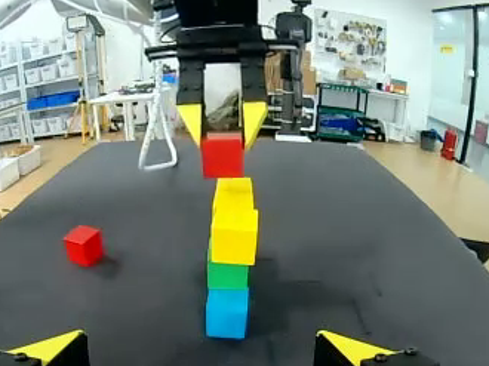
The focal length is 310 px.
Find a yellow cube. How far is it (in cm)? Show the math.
Position in the image: (234, 230)
Opposite edges: (234, 211), (234, 263)
Apparent size = 263 − 211 = 52 px
Physical size ≈ 3.5 cm
Depth = focal length × physical size / apparent size = 310 × 3.5 / 52 = 20.9 cm
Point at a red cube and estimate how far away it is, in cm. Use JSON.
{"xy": [82, 243], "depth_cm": 29.8}
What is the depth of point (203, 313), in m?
0.26
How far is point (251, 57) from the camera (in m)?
0.24
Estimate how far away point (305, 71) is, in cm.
339.5
